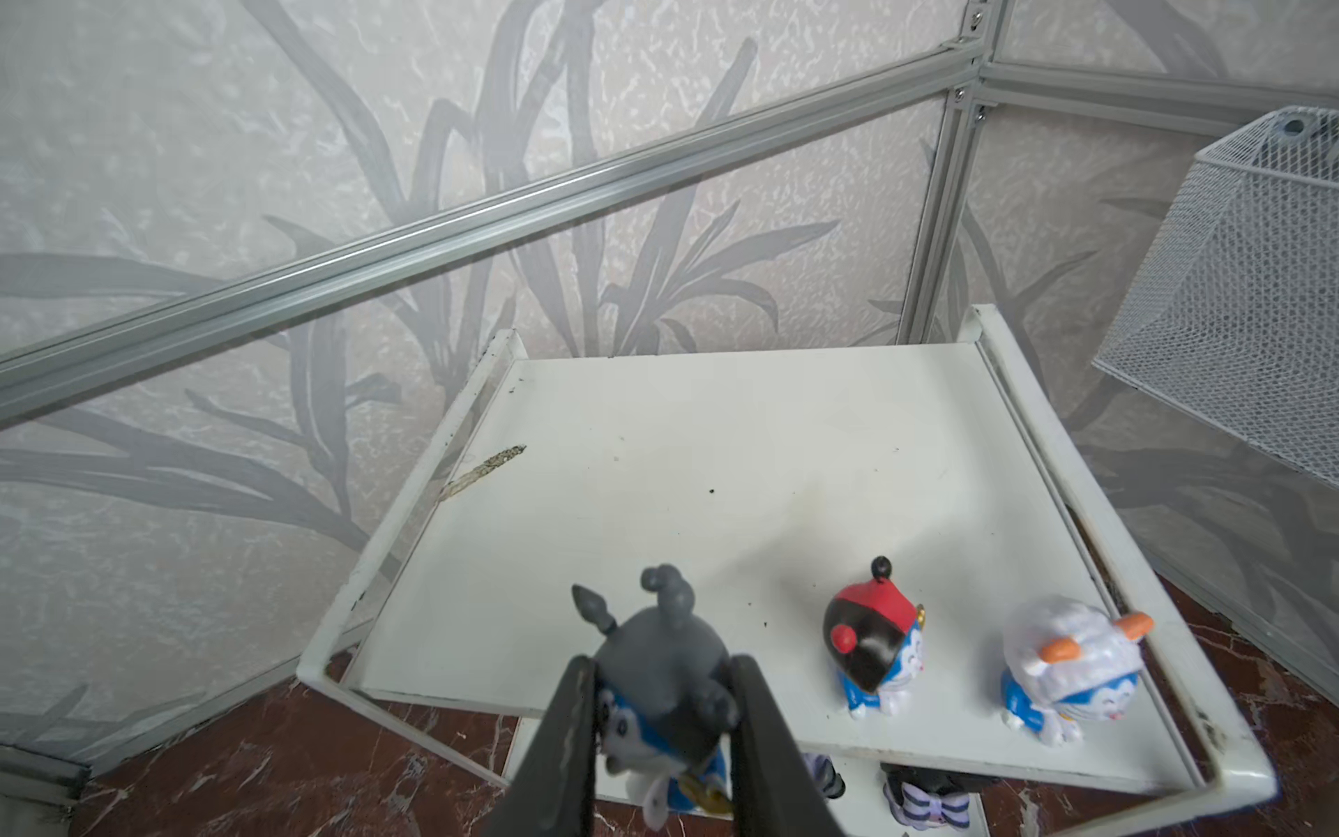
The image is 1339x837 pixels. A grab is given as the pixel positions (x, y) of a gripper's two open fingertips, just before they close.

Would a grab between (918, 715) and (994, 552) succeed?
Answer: No

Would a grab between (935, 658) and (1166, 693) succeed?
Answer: Yes

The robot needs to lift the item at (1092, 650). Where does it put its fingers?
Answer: [[949, 642], [1149, 725]]

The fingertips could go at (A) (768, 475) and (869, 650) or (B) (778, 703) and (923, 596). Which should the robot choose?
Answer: B

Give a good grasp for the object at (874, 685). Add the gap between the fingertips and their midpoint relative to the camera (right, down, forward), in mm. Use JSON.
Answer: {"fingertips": [[792, 618], [953, 707]], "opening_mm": 51, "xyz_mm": [65, 74, 153]}

